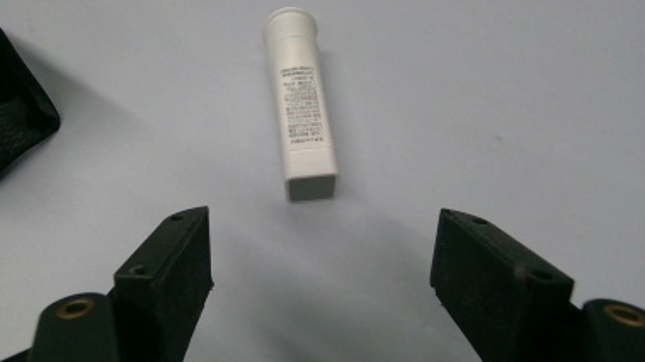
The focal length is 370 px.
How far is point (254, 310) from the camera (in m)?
0.13
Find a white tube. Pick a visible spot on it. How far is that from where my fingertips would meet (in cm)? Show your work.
Where the fingertips would meet: pixel (314, 225), depth ≈ 11.2 cm
White tube: pixel (305, 102), depth ≈ 14.4 cm
Ahead = object depth - fingertip depth = 14.4 - 11.2 = 3.2 cm
Right of the fingertips ≈ -0.1 cm
Down from the fingertips ≈ -4.6 cm
Straight-line distance = √(ahead² + right² + down²) = √(3.2² + (-0.1)² + (-4.6)²) = 5.6 cm
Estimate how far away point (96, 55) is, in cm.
19.9
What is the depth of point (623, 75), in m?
0.17
